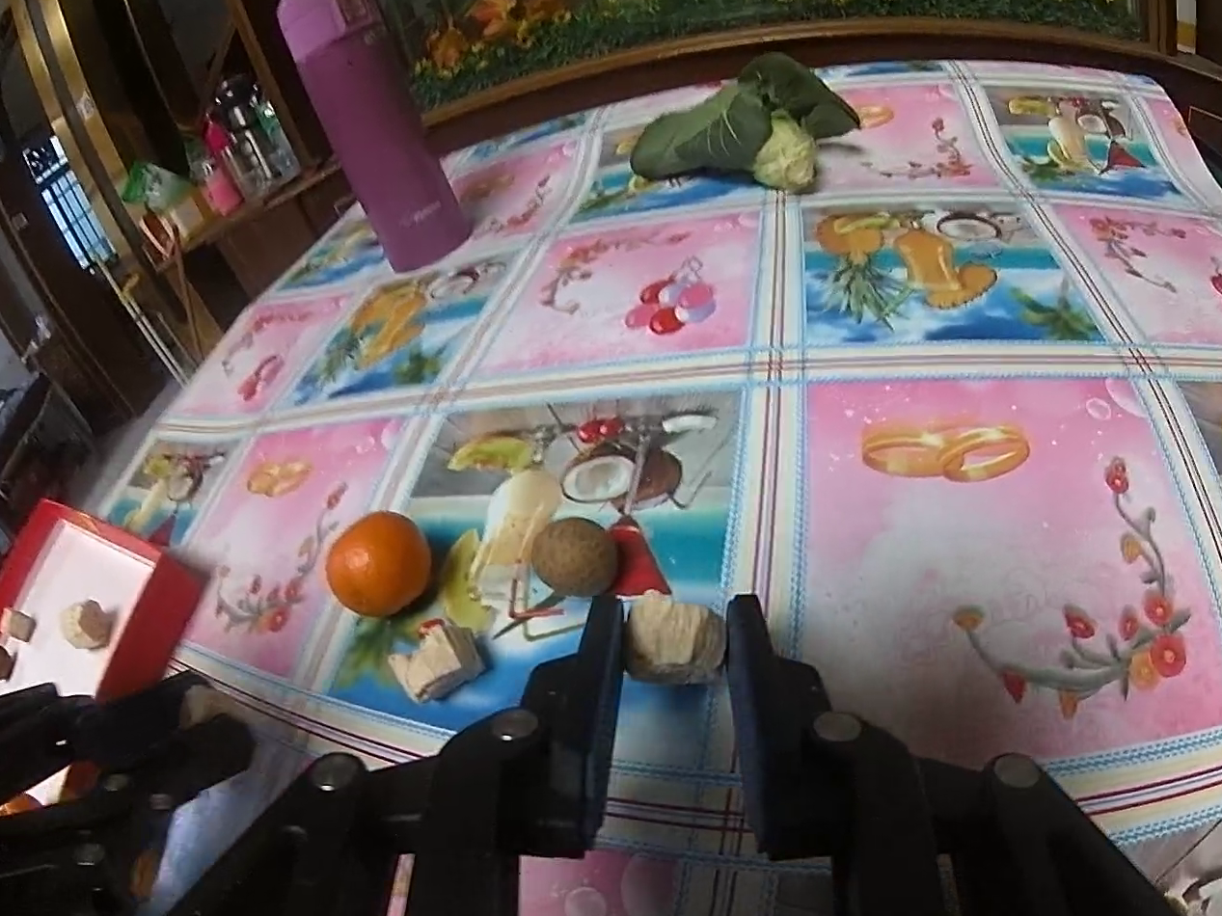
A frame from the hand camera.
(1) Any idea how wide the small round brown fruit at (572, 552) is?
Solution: 2.4 centimeters
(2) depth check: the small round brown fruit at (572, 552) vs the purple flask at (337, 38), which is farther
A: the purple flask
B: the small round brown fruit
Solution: A: the purple flask
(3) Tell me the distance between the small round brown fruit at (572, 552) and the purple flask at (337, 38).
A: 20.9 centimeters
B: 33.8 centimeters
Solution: B: 33.8 centimeters
